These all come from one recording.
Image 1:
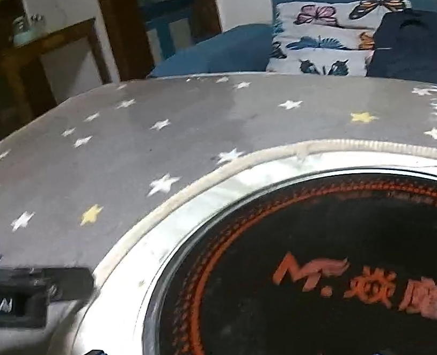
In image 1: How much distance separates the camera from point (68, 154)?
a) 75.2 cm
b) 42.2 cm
b
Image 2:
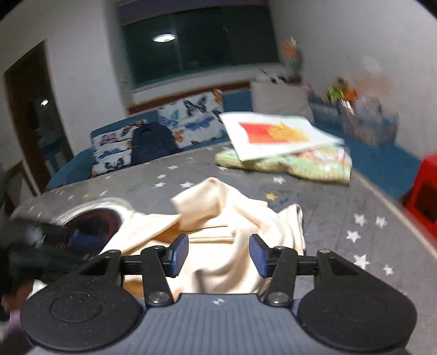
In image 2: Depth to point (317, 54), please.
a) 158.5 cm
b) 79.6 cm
a
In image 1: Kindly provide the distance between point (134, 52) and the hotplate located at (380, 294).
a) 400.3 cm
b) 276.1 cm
b
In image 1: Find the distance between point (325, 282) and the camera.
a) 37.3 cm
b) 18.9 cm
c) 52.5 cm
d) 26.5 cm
b
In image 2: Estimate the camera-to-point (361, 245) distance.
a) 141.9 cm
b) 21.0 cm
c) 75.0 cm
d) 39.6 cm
b
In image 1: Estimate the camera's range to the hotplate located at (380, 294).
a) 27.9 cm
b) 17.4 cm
b
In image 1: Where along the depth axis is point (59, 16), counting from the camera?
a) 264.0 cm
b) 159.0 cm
a
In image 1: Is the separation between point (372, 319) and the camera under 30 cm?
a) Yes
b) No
a
